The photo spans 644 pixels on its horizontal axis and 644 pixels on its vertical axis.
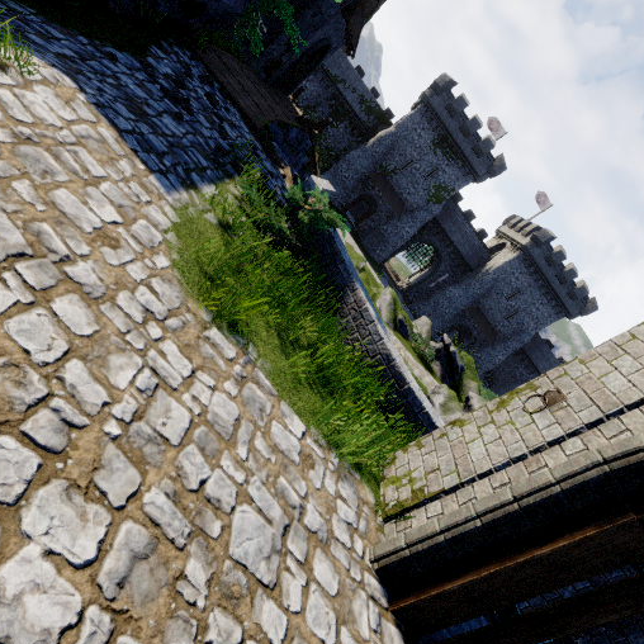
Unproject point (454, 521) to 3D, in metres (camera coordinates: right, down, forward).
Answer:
(1.17, 1.75, 3.76)

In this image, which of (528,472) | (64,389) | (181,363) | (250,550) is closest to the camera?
(64,389)

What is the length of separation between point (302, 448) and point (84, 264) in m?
2.61

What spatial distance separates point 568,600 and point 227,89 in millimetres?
12127

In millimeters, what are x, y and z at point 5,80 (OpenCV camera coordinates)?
(-2840, -2169, 3410)

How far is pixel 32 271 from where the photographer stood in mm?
2611

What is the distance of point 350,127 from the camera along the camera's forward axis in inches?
1795

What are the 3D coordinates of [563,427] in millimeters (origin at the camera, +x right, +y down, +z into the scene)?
(2315, 1002, 4053)

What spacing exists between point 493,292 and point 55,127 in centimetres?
5047

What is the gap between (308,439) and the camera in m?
4.36

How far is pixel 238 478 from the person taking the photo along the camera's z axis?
10.5ft

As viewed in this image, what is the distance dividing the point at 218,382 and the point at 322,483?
4.84 ft

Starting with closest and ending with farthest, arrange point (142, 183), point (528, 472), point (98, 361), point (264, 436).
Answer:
point (98, 361) < point (264, 436) < point (528, 472) < point (142, 183)

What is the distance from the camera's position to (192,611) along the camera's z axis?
2.34 metres

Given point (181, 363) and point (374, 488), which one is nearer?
point (181, 363)

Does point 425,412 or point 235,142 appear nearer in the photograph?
point 425,412

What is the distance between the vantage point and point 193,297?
13.3 feet

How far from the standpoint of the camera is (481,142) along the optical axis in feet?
136

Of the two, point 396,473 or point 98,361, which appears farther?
point 396,473

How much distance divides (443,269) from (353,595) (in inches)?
2005

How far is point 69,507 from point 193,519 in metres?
0.80

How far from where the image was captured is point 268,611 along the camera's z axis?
9.10ft

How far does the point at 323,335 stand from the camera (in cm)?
596
